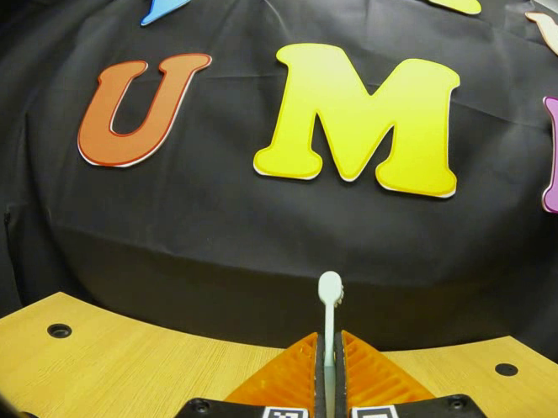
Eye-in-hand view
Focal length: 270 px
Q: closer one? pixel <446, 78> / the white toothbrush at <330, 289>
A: the white toothbrush at <330, 289>
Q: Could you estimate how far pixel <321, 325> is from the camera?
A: 39.2cm
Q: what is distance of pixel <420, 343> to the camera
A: 38.9cm
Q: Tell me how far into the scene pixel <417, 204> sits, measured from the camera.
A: 39.6cm
